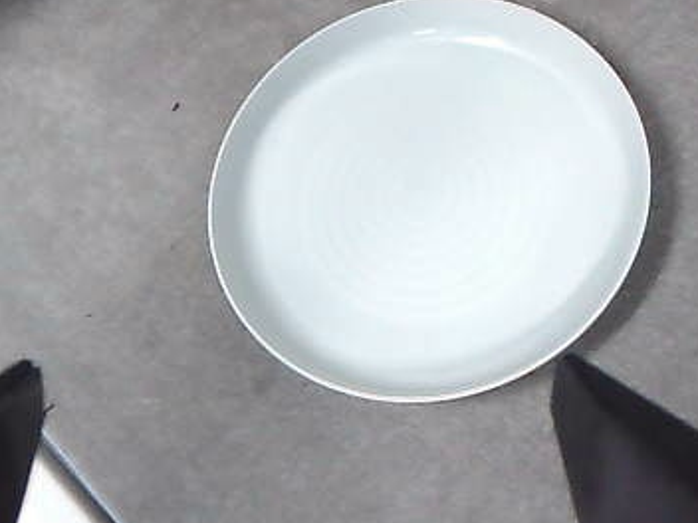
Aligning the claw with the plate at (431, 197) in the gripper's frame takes 57 mm right and 77 mm down.
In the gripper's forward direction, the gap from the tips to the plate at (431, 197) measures 250 mm.
